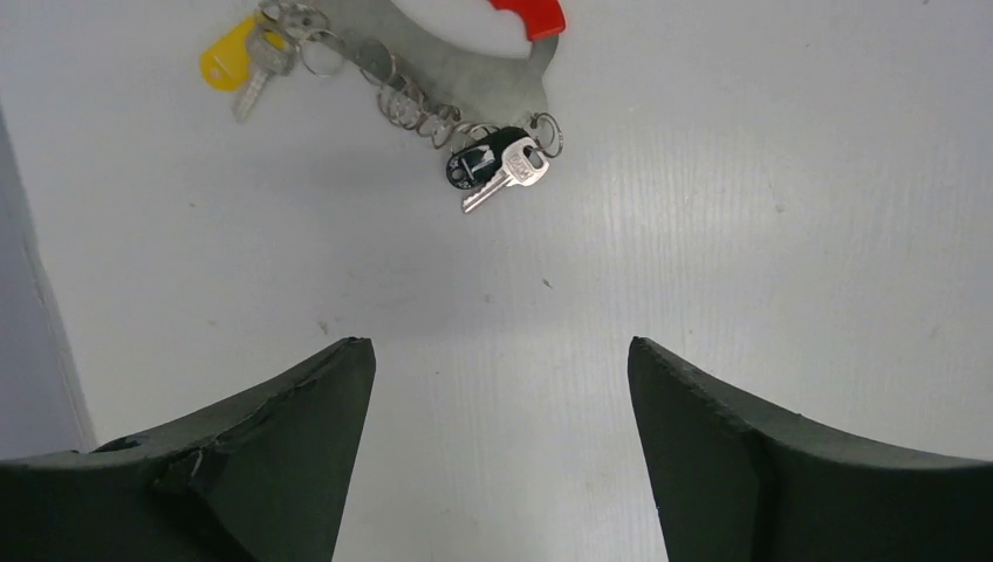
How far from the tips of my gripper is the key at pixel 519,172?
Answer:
148 mm
